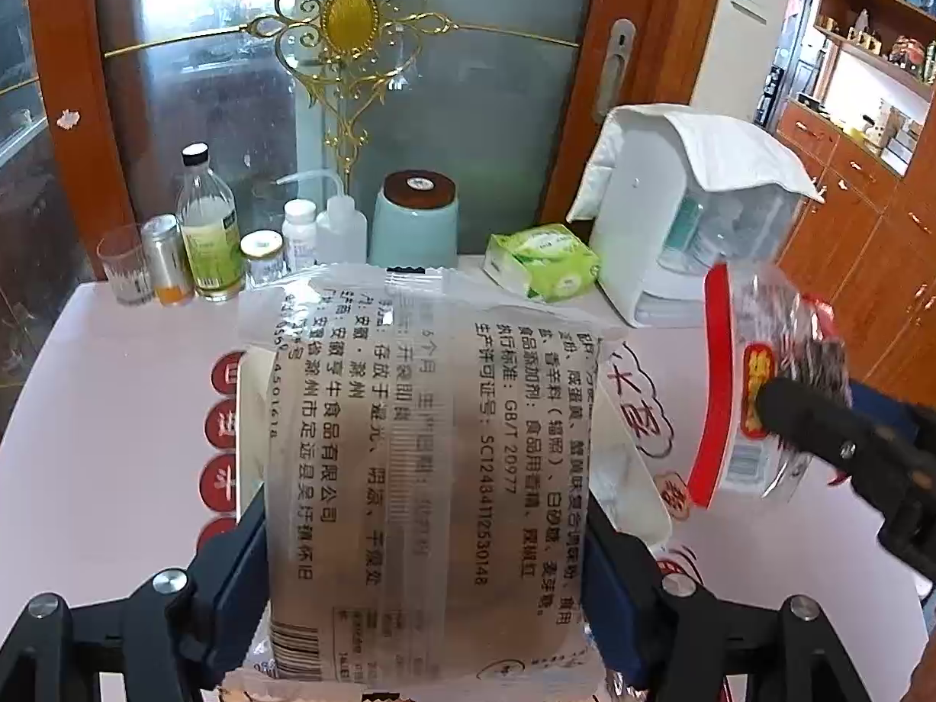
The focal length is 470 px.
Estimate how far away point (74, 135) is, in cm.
41.3
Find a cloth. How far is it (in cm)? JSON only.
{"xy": [711, 140], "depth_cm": 39.7}
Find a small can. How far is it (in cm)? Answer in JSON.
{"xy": [165, 260], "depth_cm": 50.4}
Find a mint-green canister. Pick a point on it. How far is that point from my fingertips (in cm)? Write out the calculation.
Where the fingertips would meet: at (417, 492), depth ≈ 13.1 cm
Mint-green canister: at (414, 219), depth ≈ 51.6 cm
Forward = object depth - fingertip depth = 51.6 - 13.1 = 38.5 cm
Right of the fingertips ≈ -0.4 cm
Down from the fingertips ≈ -20.6 cm
Distance = √(forward² + right² + down²) = √(38.5² + (-0.4)² + (-20.6)²) = 43.7 cm
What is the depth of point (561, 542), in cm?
9.2
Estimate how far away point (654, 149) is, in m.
0.453
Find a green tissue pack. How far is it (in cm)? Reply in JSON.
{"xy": [542, 260], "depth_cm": 57.0}
